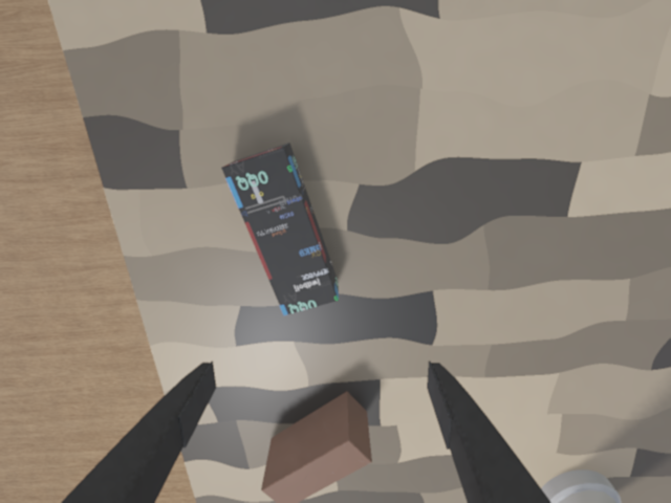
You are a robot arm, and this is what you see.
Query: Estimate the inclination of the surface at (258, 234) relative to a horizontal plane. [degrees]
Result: 0
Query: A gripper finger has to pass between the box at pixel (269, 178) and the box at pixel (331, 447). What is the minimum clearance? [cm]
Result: 12.8
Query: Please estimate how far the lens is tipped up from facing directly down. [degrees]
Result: 21
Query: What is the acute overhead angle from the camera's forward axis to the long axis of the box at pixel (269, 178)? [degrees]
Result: 18
